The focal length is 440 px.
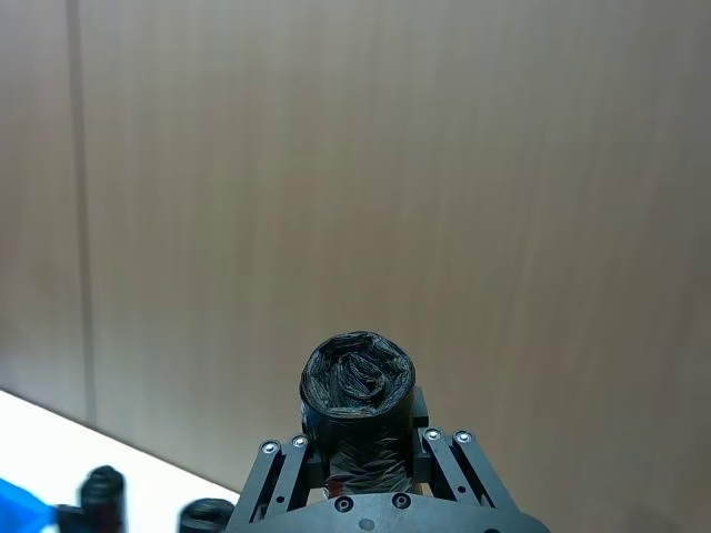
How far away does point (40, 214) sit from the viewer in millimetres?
590

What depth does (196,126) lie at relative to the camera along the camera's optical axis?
1.573ft

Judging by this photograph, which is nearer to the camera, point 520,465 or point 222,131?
point 520,465

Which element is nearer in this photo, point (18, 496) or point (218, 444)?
point (18, 496)

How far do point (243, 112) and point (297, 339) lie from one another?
9.73 inches

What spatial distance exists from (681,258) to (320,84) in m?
0.341

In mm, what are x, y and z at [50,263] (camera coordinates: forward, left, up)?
(603, 421, 5)

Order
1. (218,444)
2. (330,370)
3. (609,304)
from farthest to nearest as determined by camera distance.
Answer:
(218,444) → (609,304) → (330,370)

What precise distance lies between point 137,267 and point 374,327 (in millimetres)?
318

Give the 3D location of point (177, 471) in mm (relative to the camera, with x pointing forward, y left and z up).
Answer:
(585, 237, -275)

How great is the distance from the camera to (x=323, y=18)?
15.99 inches

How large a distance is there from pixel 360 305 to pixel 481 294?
0.119 metres

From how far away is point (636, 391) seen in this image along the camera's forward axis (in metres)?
0.361

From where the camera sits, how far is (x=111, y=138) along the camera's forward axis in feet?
1.711

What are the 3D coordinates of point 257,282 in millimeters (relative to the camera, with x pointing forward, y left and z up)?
(485, 106, -17)

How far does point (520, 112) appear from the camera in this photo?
358 mm

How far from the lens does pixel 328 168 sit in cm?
43.2

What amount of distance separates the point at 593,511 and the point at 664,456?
0.081 m

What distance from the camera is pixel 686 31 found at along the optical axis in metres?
0.307

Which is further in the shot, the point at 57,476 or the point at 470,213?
the point at 57,476

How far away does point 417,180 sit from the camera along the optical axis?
40.1 centimetres

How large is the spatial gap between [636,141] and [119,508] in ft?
1.622

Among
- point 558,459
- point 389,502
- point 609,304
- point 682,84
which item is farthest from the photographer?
point 558,459
